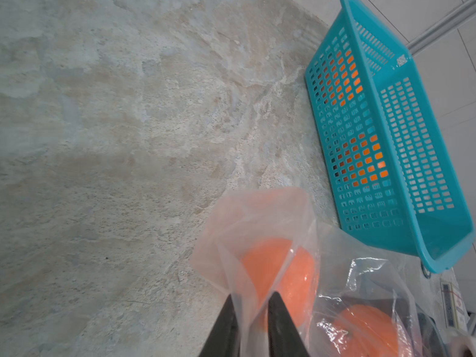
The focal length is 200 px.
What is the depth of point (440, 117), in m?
0.592
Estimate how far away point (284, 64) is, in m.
0.335
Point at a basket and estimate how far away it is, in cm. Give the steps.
Position in the image: (403, 210)
Edge pixels: (334, 22), (418, 256)
Apparent size = √((418 − 334)² + (256 − 22)²) = 249 px
True size ≈ 29.5 cm
Depth = focal length × true size ÷ apparent size = 200 × 29.5 ÷ 249 = 23.7 cm
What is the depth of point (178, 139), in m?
0.199
